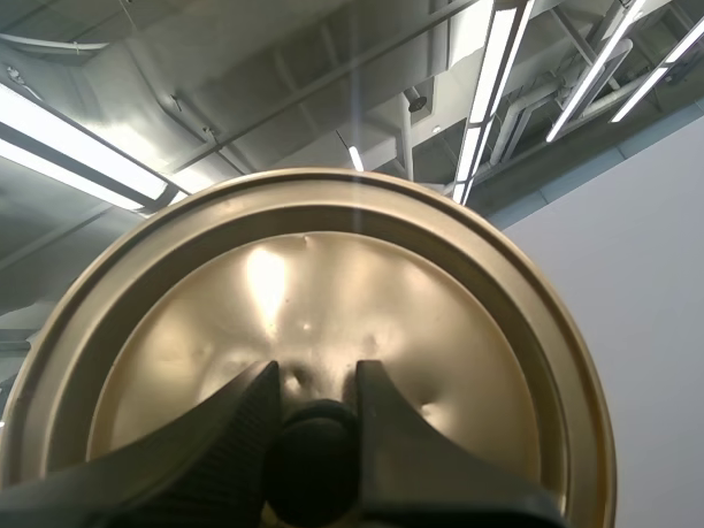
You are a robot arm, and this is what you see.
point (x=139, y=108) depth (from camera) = 1.556 metres
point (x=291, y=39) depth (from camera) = 1.525 metres
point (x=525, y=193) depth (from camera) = 3.596 metres
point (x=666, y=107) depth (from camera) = 3.350 metres
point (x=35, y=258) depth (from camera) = 2.005 metres
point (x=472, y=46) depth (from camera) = 1.934 metres
